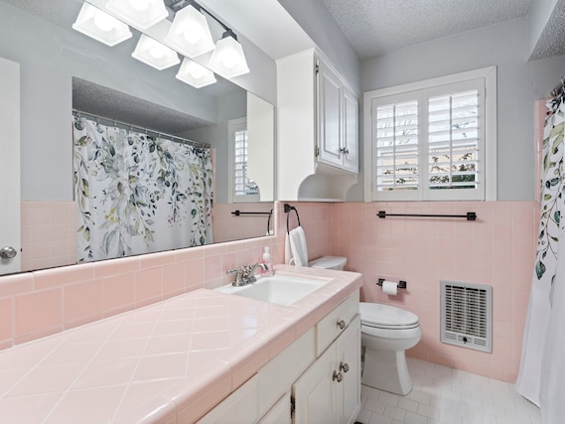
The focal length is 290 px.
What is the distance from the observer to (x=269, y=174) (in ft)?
5.78

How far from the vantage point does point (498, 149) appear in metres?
2.05

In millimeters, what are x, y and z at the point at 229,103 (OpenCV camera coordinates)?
(-269, -551, 1473)

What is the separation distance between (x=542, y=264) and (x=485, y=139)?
35.0 inches

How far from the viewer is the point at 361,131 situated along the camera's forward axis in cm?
251

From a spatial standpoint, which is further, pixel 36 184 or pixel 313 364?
pixel 313 364

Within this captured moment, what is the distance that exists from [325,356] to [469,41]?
2390mm

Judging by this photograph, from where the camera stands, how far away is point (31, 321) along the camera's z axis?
2.38 feet

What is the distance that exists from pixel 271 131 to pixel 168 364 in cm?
144

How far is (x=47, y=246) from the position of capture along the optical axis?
79 centimetres

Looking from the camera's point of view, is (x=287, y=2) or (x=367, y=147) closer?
(x=287, y=2)

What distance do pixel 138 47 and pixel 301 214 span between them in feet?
4.64

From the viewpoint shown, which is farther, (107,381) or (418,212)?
(418,212)

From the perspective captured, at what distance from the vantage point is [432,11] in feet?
6.27

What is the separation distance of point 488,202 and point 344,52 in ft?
4.89

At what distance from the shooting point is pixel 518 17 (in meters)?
1.99

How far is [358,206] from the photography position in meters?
2.53

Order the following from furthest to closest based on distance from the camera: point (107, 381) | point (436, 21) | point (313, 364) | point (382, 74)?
point (382, 74) → point (436, 21) → point (313, 364) → point (107, 381)

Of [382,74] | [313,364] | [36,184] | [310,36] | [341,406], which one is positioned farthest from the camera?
[382,74]

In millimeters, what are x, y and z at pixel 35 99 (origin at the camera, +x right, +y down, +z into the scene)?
(-664, -301, 765)

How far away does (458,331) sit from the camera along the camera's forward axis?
86.0 inches

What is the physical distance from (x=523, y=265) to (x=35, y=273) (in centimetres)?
260

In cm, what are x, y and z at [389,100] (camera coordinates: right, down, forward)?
(88, -91, 240)
